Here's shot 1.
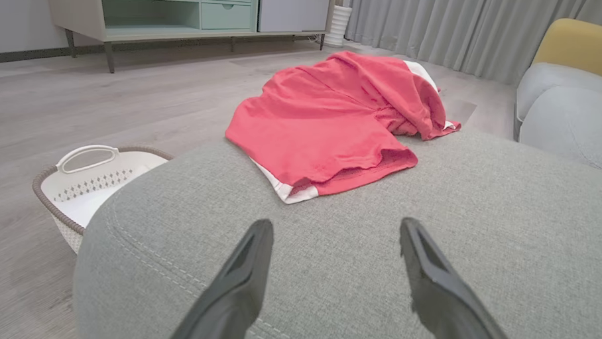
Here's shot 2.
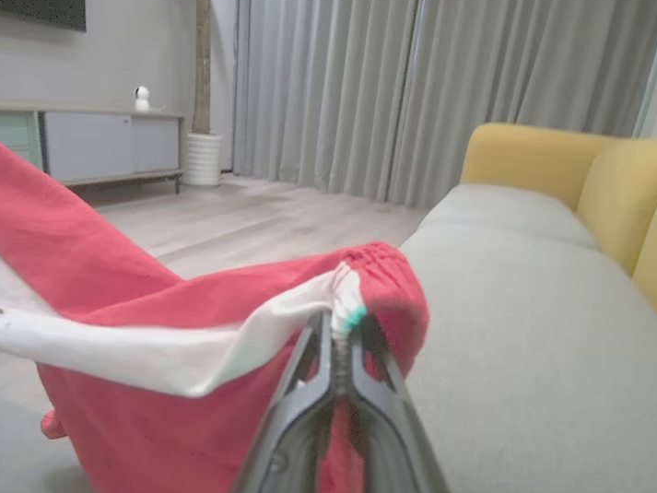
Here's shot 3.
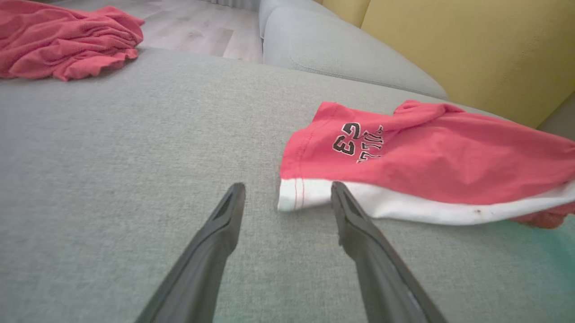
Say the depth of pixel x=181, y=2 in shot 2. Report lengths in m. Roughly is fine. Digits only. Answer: 3.14
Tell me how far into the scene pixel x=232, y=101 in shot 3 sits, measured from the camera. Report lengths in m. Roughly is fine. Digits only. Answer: 0.25
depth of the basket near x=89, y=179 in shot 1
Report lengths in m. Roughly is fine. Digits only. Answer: 0.71
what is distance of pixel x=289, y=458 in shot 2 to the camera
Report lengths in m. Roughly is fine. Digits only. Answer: 0.07
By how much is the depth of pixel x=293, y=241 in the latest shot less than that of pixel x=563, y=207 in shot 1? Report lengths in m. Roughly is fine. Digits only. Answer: 0.13
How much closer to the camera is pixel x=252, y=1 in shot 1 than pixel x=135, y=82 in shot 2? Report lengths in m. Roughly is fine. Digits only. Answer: 0.72
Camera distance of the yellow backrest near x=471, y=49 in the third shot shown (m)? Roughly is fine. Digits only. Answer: 0.67
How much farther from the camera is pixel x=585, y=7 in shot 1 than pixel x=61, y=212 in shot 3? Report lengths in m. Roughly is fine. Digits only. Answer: 2.57
